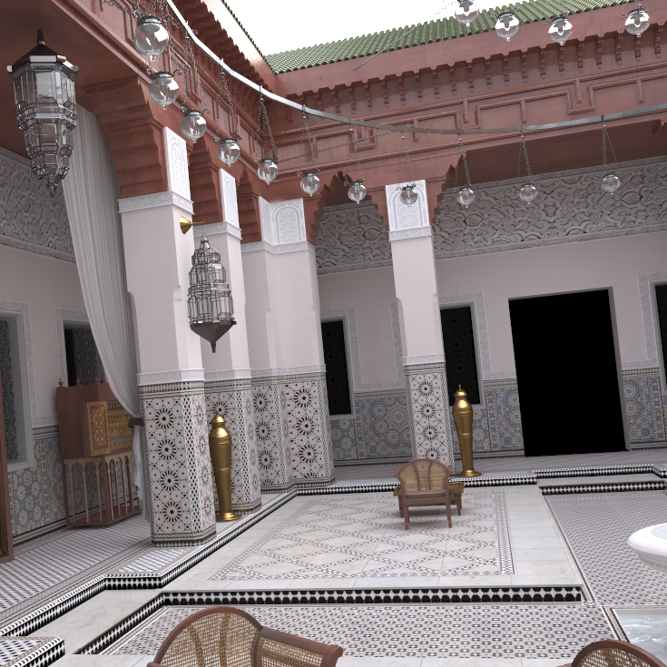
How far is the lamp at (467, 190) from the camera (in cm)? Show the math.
Opposite edges: (462, 139), (461, 206)
Real size: about 31.4 cm
Size in pixels = sqrt((462 - 461)^2 + (206 - 139)^2) = 67 px
Focal length: about 800 px
Distance from the camera = focal length * real size / size in pixels = 800 * 31.4 / 67 = 374.9 cm
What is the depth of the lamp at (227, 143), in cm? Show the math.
Opposite edges: (223, 68), (223, 162)
Real size: about 31.7 cm
Size in pixels = 162 - 68 = 94 px
Distance from the camera = focal length * real size / size in pixels = 800 * 31.7 / 94 = 269.8 cm
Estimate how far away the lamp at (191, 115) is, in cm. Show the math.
Opposite edges: (186, 29), (183, 134)
Real size: about 31.5 cm
Size in pixels = sqrt((186 - 183)^2 + (134 - 29)^2) = 105 px
Distance from the camera = focal length * real size / size in pixels = 800 * 31.5 / 105 = 240.0 cm
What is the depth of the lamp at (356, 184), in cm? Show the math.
Opposite edges: (349, 128), (364, 197)
Real size: about 30.6 cm
Size in pixels = sqrt((364 - 349)^2 + (197 - 128)^2) = 71 px
Distance from the camera = focal length * real size / size in pixels = 800 * 30.6 / 71 = 344.8 cm
